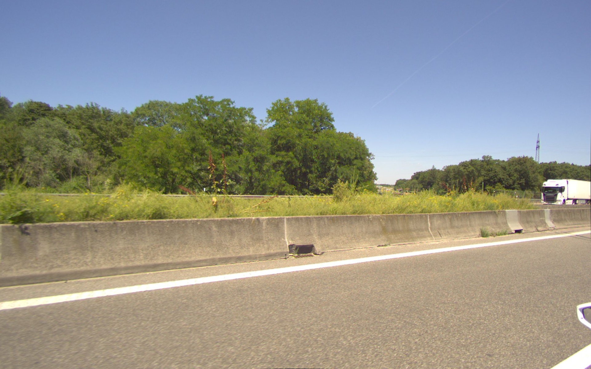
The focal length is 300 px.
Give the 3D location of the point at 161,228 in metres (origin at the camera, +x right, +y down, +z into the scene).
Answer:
(-2.63, 0.77, 5.86)

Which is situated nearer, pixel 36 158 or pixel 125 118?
pixel 36 158

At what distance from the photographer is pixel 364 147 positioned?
146 feet

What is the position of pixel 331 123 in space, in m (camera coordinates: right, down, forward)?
(4.69, -8.57, 42.73)

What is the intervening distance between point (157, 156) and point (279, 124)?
15.9 metres

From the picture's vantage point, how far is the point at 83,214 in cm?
546

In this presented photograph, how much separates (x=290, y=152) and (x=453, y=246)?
98.4 ft

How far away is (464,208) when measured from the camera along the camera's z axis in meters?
11.5

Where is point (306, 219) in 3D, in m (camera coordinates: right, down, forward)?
(0.22, 0.77, 7.49)

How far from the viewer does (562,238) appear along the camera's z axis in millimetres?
10508

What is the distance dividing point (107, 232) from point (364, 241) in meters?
5.94

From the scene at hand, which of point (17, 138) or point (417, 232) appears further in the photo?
point (17, 138)

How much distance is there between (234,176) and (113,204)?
47.4m

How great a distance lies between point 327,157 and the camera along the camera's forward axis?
39.4 metres

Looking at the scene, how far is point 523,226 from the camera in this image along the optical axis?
489 inches

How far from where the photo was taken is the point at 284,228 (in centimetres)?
717

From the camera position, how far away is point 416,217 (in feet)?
30.9

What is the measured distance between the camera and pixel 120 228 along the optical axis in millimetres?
5501

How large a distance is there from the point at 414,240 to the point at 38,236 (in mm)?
8757

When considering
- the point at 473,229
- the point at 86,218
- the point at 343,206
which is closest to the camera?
the point at 86,218

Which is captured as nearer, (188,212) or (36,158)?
(188,212)

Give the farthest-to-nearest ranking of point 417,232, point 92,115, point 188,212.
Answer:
1. point 92,115
2. point 417,232
3. point 188,212

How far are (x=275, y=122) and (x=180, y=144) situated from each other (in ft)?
44.6
